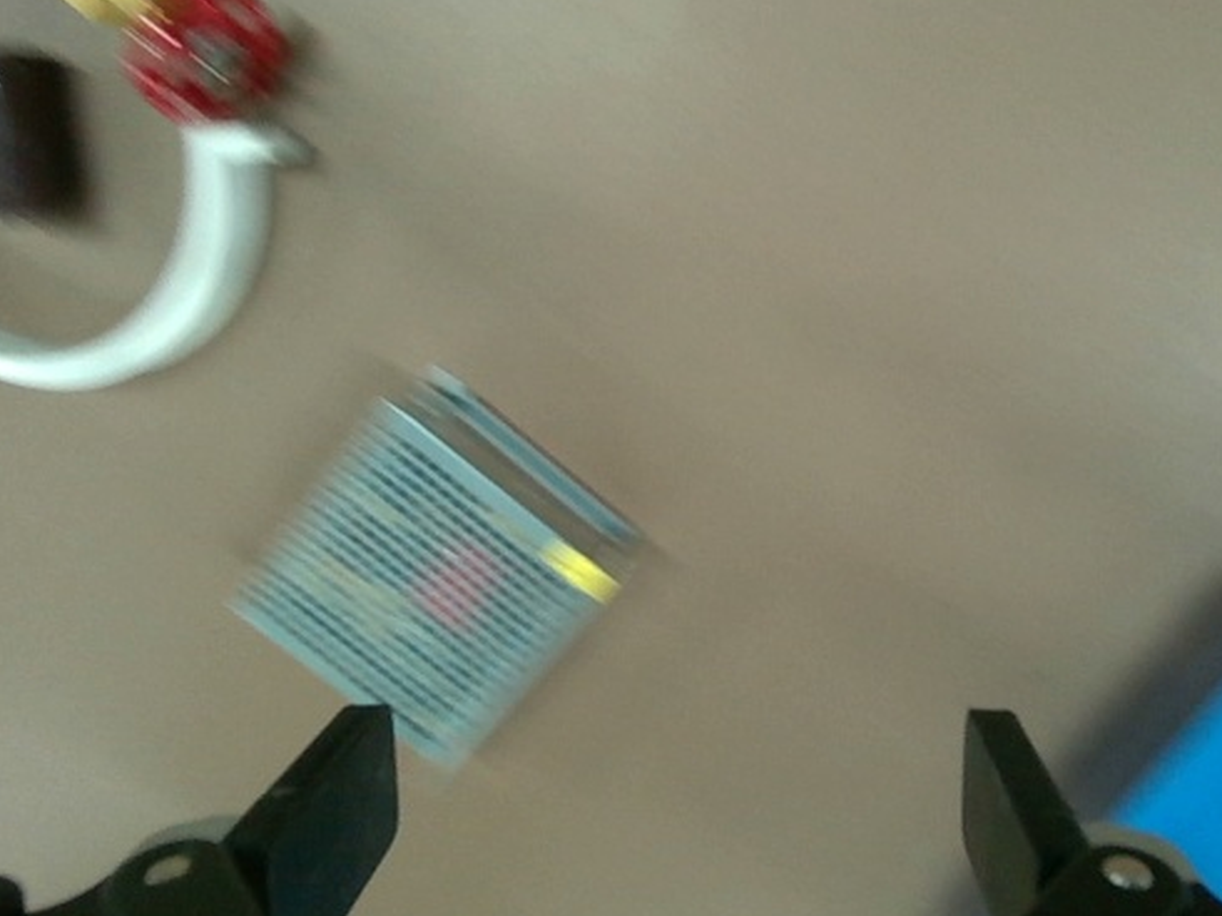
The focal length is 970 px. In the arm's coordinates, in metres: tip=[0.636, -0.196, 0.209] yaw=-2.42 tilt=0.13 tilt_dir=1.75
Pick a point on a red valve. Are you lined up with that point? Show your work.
Red valve: at (205, 36)
Going straight down, the gripper lands at: (751, 446)
Error right in the image ≈ -0.177 m
Error up in the image ≈ 0.150 m
Image right, in the arm's axes = (cos(yaw), sin(yaw)) = (cos(-2.42), sin(-2.42)) = (-0.751, -0.661)
Image up, in the arm's axes = (-sin(yaw), cos(yaw)) = (0.661, -0.751)
Move = error right · image right + error up · image up = -0.177 · (-0.751, -0.661) + 0.150 · (0.661, -0.751) = (0.232, 0.004) m
New position = tip + move = (0.636, -0.196) + (0.232, 0.004) = (0.868, -0.192) m
Distance to move = √(0.232² + 0.004²) = 0.232 m
Lined up (within 0.02 m)? 0.232 ≥ 0.02, so no
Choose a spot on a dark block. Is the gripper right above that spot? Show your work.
Dark block: at (16, 133)
Going straight down, the gripper lands at: (751, 446)
Error right in the image ≈ -0.266 m
Error up in the image ≈ 0.122 m
Image right, in the arm's axes = (cos(yaw), sin(yaw)) = (cos(-2.42), sin(-2.42)) = (-0.751, -0.661)
Image up, in the arm's axes = (-sin(yaw), cos(yaw)) = (0.661, -0.751)
Move = error right · image right + error up · image up = -0.266 · (-0.751, -0.661) + 0.122 · (0.661, -0.751) = (0.280, 0.084) m
New position = tip + move = (0.636, -0.196) + (0.280, 0.084) = (0.916, -0.112) m
Distance to move = √(0.280² + 0.084²) = 0.292 m
Lined up (within 0.02 m)? 0.292 ≥ 0.02, so no
